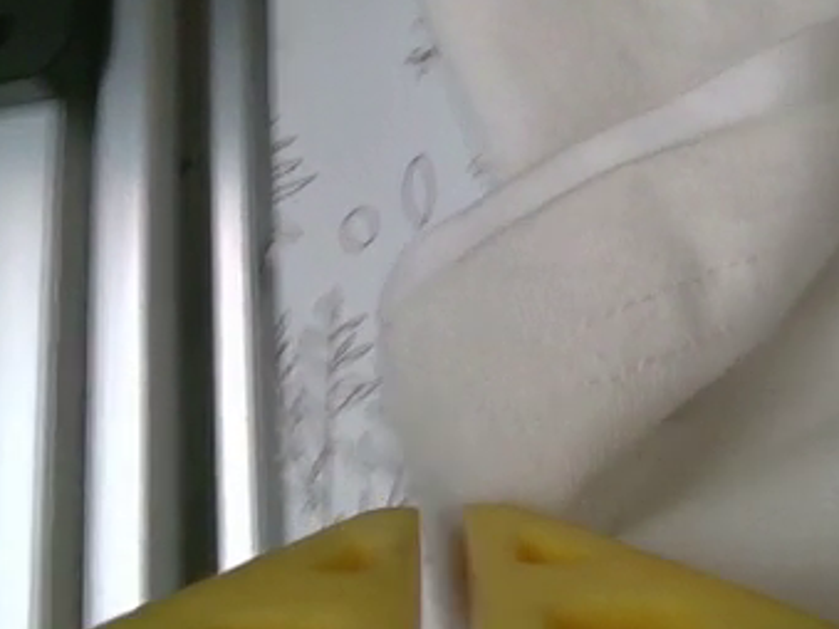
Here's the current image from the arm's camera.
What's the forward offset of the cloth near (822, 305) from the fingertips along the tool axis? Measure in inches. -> 1.5 inches
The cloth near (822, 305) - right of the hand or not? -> yes
